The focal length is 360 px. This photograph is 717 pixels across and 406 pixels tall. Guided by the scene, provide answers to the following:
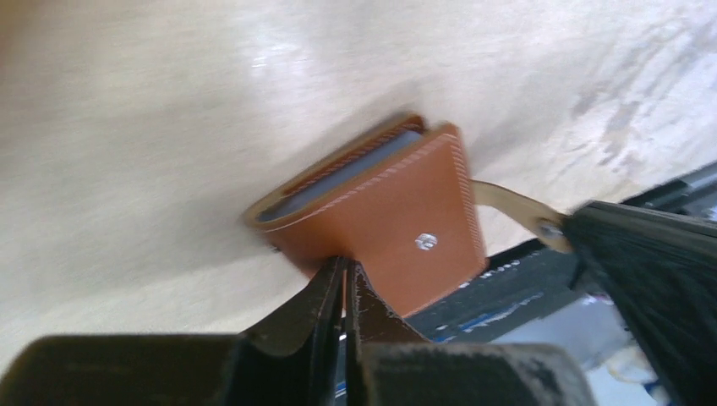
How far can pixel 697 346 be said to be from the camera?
0.373 feet

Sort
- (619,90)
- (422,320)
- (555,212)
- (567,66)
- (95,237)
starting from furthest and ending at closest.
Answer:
(422,320), (619,90), (567,66), (555,212), (95,237)

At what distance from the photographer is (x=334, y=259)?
137 millimetres

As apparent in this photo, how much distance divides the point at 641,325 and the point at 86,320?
0.196 metres

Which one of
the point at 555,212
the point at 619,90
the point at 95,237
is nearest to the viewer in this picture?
the point at 95,237

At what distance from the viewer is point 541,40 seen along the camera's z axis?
0.145 metres

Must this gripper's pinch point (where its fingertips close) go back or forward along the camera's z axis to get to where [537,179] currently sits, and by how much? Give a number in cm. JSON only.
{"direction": "forward", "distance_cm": 6.2}

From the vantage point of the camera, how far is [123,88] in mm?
91

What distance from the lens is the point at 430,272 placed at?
169mm

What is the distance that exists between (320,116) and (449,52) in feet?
0.170

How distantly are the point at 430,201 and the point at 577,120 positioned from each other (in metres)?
0.111

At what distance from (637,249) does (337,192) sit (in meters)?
0.101

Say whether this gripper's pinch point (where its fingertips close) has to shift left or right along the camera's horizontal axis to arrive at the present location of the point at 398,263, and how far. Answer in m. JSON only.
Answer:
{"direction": "right", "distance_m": 0.023}

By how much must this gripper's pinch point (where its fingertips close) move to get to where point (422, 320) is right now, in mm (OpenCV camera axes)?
(48, 55, 101)

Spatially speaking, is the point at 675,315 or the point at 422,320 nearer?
the point at 675,315

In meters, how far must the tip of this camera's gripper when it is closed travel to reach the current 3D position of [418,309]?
0.059

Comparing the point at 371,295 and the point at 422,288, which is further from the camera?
the point at 422,288

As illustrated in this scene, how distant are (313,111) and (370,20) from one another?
33mm

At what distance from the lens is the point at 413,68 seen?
0.126 meters

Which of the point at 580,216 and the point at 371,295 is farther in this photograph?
the point at 580,216

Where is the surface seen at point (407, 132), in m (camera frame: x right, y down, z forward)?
(0.016, -0.028, 0.136)

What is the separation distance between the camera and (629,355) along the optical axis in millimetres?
748

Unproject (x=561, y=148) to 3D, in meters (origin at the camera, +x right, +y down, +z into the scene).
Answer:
(0.110, -0.032, 0.201)

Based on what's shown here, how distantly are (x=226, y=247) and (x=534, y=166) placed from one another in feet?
0.539

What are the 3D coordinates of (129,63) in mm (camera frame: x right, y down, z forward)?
(-58, -35, 88)

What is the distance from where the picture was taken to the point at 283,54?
0.340 ft

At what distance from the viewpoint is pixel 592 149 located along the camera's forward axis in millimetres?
218
